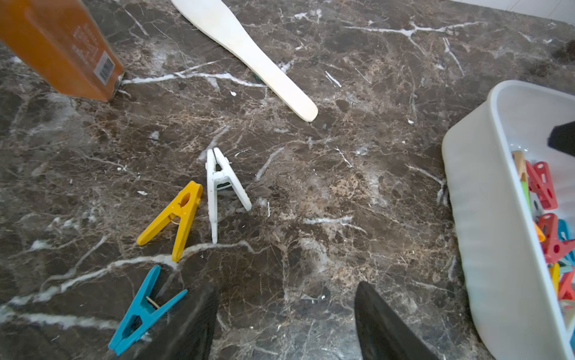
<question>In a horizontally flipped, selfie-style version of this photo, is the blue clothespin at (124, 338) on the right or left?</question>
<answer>right</answer>
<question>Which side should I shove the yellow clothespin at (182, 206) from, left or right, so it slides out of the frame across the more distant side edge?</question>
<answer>left</answer>
